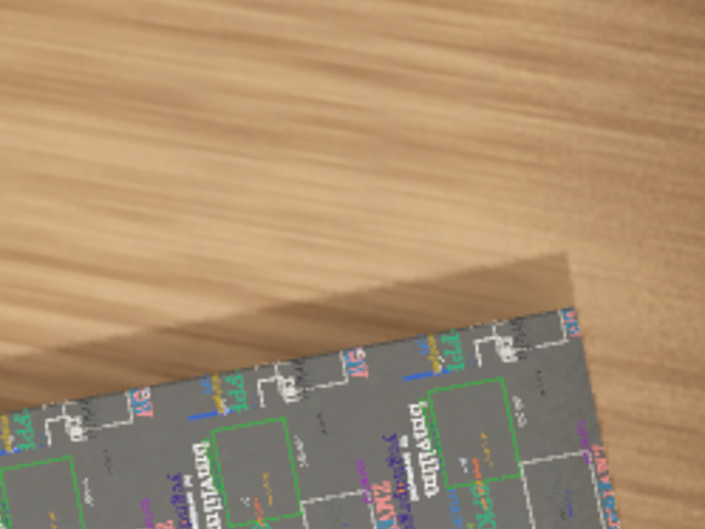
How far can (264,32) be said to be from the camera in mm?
420

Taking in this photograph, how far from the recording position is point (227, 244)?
41.2 centimetres

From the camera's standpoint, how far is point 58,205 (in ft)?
1.343

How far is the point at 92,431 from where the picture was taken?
0.388m

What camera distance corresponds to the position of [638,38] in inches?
16.80

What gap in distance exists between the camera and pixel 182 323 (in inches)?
16.06
